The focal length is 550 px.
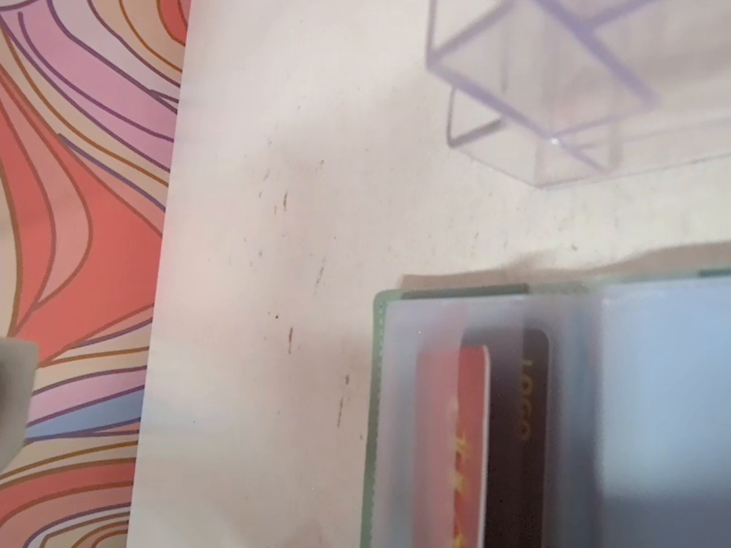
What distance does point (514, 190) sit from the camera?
13.0cm

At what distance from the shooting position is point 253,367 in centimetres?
28.2

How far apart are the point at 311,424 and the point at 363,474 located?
44mm

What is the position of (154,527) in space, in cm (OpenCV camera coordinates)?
(-14.7, 17.1, 42.9)

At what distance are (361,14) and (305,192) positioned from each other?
73 millimetres

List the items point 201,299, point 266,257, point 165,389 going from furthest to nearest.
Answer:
1. point 165,389
2. point 201,299
3. point 266,257

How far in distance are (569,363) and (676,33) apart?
63 mm

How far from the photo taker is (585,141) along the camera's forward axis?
0.368 ft

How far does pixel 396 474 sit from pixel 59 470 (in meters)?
0.499

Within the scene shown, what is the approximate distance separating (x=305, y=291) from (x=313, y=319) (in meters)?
0.015

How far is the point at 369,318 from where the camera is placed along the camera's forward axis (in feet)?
0.612

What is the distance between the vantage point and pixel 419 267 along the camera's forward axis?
164mm

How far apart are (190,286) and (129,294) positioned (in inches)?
7.31

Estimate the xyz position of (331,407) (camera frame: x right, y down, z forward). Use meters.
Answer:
(-0.011, 0.045, 0.203)

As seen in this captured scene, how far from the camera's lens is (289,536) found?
221 millimetres

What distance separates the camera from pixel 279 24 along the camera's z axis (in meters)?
0.313

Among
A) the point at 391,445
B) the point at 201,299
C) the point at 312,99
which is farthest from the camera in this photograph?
the point at 201,299

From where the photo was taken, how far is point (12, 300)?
0.543 meters

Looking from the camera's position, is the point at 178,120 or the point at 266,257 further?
the point at 178,120

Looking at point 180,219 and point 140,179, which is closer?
point 180,219

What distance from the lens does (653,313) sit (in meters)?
0.092

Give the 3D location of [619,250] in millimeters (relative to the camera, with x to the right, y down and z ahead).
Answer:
(50, -4, 101)

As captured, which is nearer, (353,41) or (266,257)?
(353,41)
